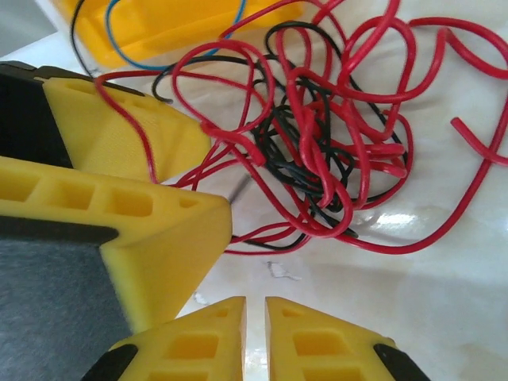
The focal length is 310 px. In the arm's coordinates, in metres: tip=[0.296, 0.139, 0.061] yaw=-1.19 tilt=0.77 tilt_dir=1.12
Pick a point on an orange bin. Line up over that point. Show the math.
Orange bin: pixel (151, 28)
Spot straight below the gripper: (318, 283)
Gap right in the image ≈ -0.063 m
Gap up in the image ≈ 0.118 m
Image right, in the arm's axes = (cos(yaw), sin(yaw)) = (cos(-1.19), sin(-1.19)) = (0.372, -0.928)
Image up, in the arm's axes = (-sin(yaw), cos(yaw)) = (0.928, 0.372)
Move = gap right · image right + gap up · image up = -0.063 · (0.372, -0.928) + 0.118 · (0.928, 0.372) = (0.086, 0.102) m
New position = tip + move = (0.296, 0.139) + (0.086, 0.102) = (0.382, 0.241) m
Distance to move = √(0.086² + 0.102²) = 0.133 m
Lined up already (within 0.02 m)? 0.133 ≥ 0.02, so no
